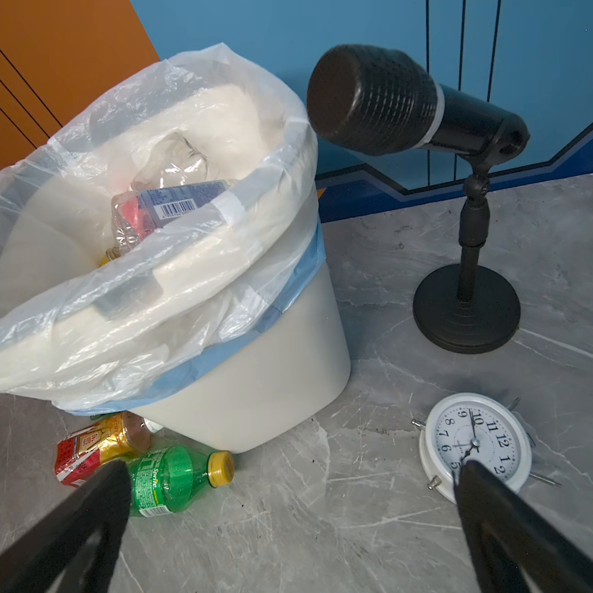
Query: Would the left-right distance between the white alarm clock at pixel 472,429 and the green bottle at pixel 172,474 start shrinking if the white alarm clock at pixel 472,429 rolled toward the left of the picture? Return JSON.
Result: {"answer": "yes"}
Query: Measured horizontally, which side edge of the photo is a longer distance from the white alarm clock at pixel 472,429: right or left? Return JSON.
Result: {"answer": "left"}
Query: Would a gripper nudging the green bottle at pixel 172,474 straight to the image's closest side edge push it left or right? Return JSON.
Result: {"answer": "left"}
